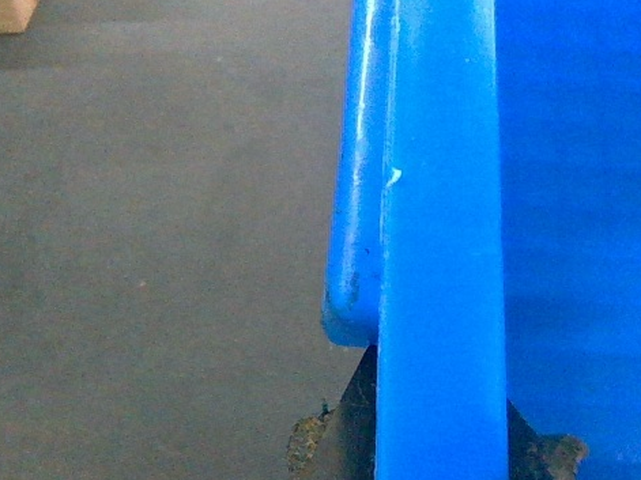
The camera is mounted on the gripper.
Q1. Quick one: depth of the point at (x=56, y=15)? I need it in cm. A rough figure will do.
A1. Looks like 90 centimetres.

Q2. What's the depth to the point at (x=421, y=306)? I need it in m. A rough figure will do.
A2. It's about 0.07 metres away.

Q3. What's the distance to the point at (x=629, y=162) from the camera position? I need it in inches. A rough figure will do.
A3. Approximately 9 inches.

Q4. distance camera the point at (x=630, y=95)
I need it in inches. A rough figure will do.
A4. Looks like 10 inches.

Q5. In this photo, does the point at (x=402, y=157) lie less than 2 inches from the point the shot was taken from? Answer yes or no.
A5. No

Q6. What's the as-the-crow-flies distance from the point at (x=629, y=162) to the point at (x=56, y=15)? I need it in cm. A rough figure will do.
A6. I get 92 centimetres.

